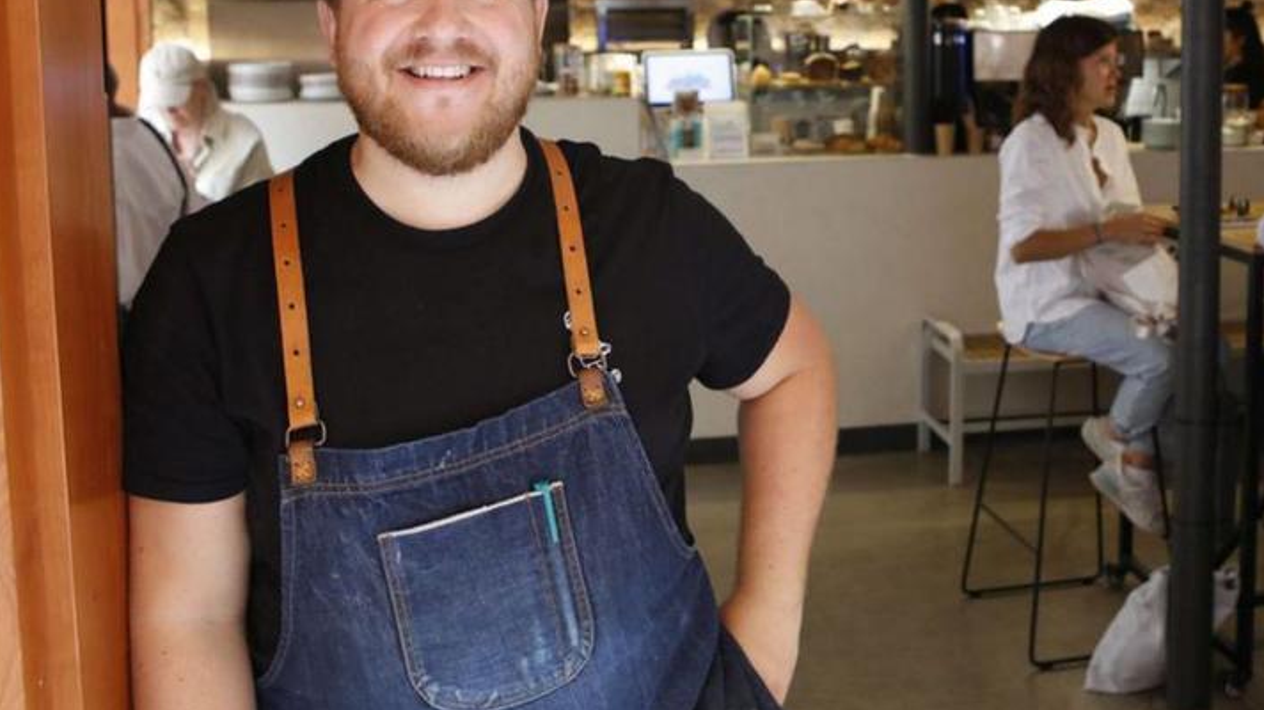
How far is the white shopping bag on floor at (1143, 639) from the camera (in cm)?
360.7
